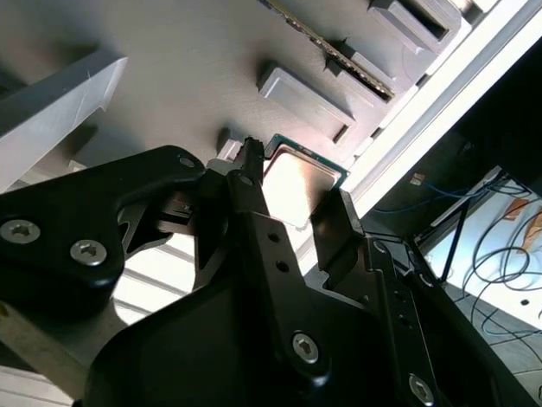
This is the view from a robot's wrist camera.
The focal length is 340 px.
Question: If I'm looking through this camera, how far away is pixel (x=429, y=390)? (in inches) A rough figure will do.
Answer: 3

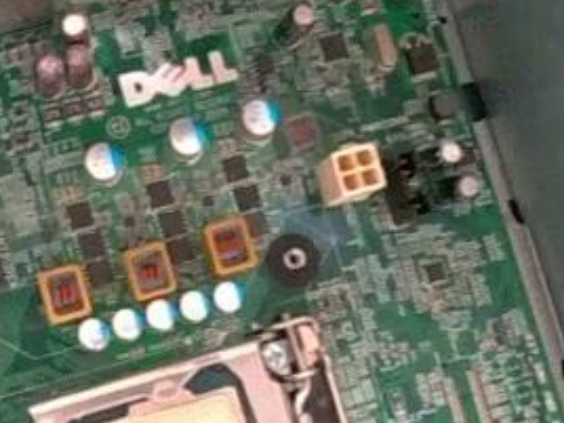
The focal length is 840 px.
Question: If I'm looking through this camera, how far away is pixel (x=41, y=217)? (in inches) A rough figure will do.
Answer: 7

